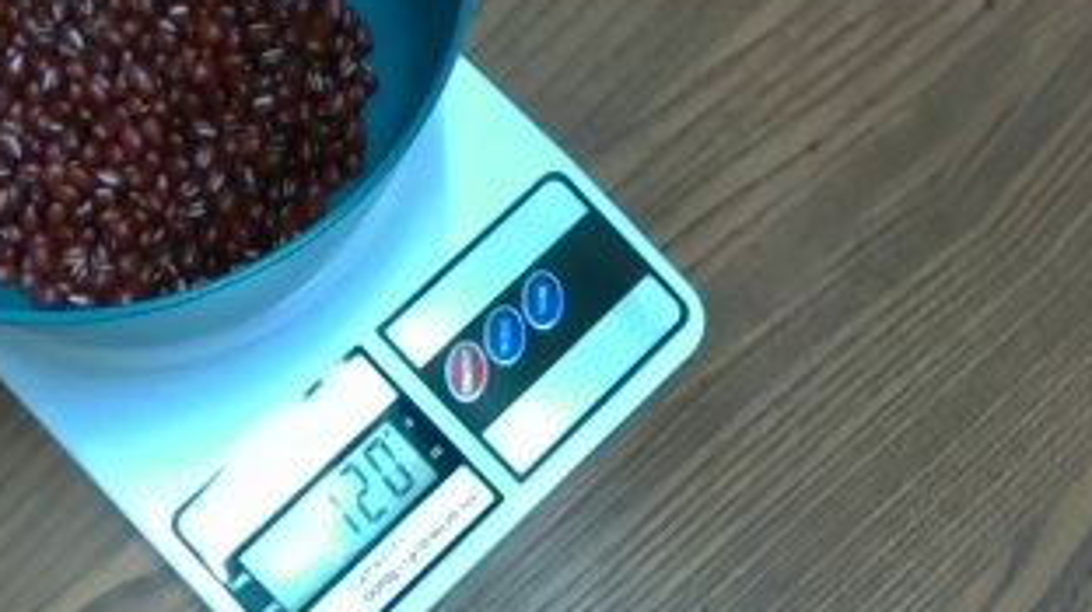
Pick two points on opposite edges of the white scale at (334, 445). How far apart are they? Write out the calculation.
Real span ≈ 15.1 cm
Opposite edges: (134, 522), (546, 138)
Span in the image = √((546 − 134)² + (522 − 138)²) = 563 px
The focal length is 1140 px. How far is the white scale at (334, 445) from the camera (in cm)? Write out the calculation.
Distance from the camera = focal length × real span ÷ span in the image = 1140 × 15.1 ÷ 563 = 30.6 cm
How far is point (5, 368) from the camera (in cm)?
29.8
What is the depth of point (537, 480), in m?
0.30
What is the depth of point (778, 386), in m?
0.32
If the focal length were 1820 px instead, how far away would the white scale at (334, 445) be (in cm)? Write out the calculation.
Distance from the camera = focal length × real span ÷ span in the image = 1820 × 15.1 ÷ 563 = 48.8 cm
